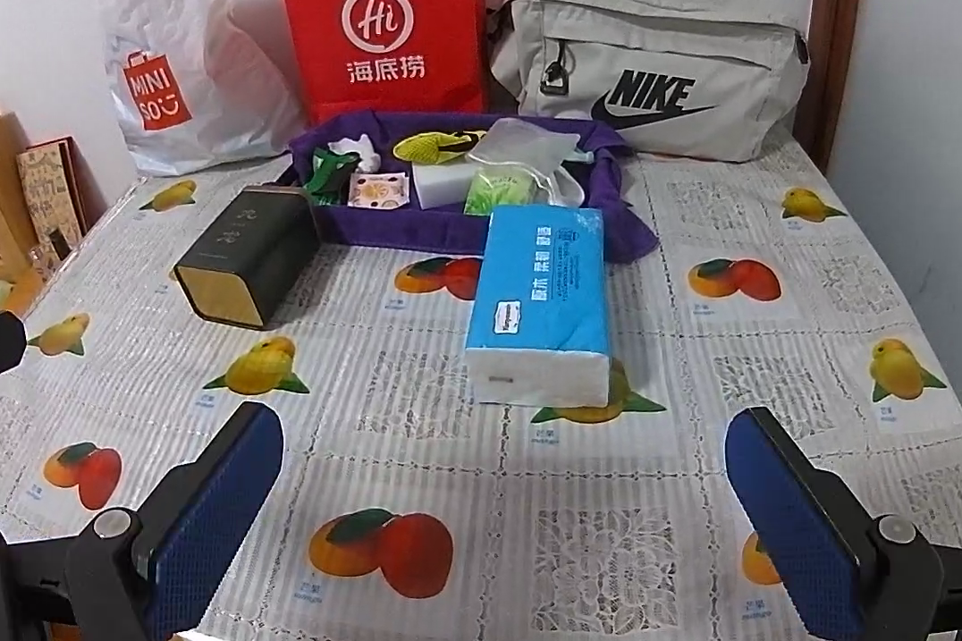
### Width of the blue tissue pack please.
3.3 in

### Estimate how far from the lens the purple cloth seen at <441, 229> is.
18.8 in

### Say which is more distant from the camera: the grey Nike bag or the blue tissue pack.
the grey Nike bag

